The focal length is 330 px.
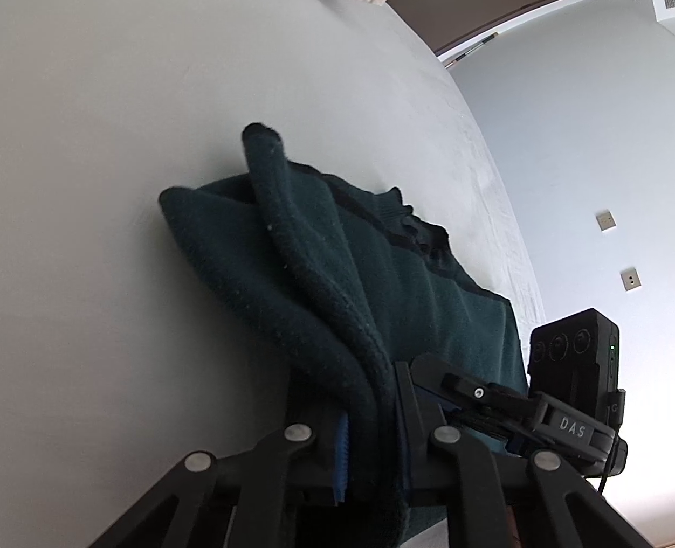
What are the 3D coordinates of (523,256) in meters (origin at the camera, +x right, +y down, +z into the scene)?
(0.499, -0.051, 0.790)

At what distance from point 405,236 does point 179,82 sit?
0.223 m

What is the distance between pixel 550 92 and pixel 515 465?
2.482m

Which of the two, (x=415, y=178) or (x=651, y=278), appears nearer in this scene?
(x=415, y=178)

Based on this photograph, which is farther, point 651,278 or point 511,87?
point 511,87

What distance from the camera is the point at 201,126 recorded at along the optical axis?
189 millimetres

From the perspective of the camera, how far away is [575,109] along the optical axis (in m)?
1.493

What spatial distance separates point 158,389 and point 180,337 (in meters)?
0.028

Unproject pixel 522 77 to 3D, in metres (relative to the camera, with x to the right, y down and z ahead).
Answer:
(1.345, -1.508, 1.879)

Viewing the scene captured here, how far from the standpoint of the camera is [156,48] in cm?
17.4

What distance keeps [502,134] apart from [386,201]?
209.0 cm

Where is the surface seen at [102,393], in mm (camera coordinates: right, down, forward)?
(-100, 48, 106)

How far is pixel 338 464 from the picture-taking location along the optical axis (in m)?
0.070

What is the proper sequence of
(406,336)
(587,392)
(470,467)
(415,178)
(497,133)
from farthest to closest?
1. (497,133)
2. (415,178)
3. (406,336)
4. (587,392)
5. (470,467)

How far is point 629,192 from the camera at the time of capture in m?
1.159

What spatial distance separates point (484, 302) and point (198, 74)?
38.4cm

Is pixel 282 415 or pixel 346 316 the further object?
pixel 282 415

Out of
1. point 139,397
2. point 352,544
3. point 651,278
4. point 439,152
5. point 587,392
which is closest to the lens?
point 352,544

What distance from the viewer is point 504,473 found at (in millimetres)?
62

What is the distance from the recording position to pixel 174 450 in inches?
4.64

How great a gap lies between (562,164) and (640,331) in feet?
3.398

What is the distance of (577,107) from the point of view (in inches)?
58.48

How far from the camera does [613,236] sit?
120.0 cm
